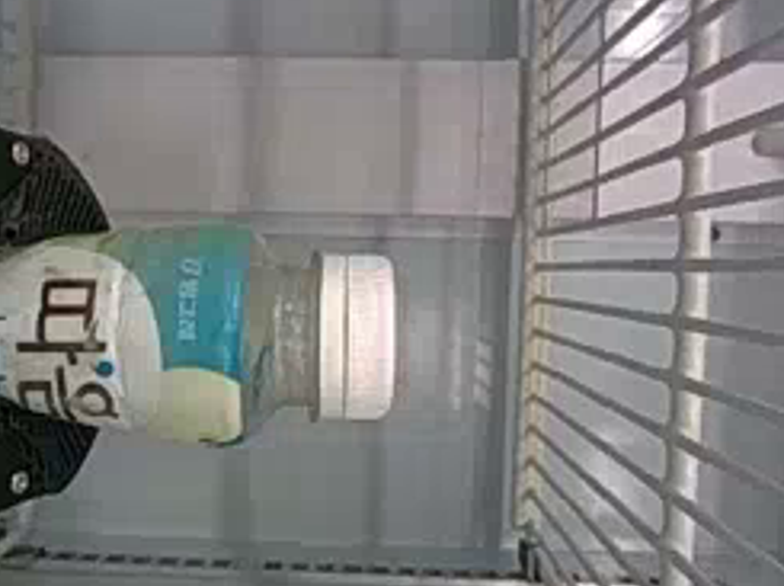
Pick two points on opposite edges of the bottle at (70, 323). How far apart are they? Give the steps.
Actual span ≈ 3.9 cm
Opposite edges: (70, 238), (70, 417)
Span in pixels = 417 - 238 = 179 px
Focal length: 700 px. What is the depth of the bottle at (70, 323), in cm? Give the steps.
Depth = focal length · actual span / span in pixels = 700 · 3.9 / 179 = 15.3 cm
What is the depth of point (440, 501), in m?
0.41
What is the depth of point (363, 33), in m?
0.38
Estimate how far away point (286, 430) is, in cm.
40.7
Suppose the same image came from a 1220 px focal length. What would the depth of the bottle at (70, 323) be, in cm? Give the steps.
Depth = focal length · actual span / span in pixels = 1220 · 3.9 / 179 = 26.6 cm
